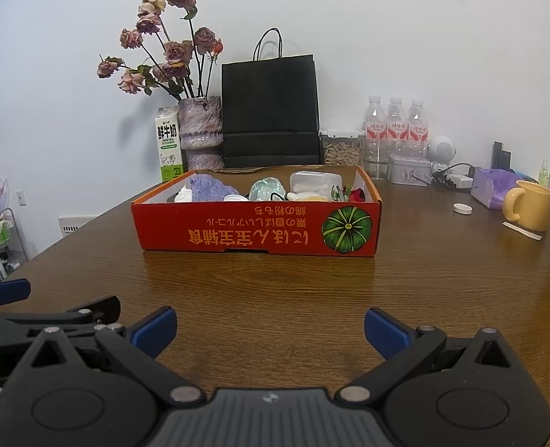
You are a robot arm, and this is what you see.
[request] The spot at pixel (377, 160) is how far from the camera? Give it in mm.
[reply] Around 689 mm.
[request] The white cap @ (462, 207) is how far from the camera? Give it in mm.
[reply] Around 486 mm.
[request] The shallow red cardboard box @ (256, 229) is how far from the camera? Give it in mm.
[reply] Around 351 mm.
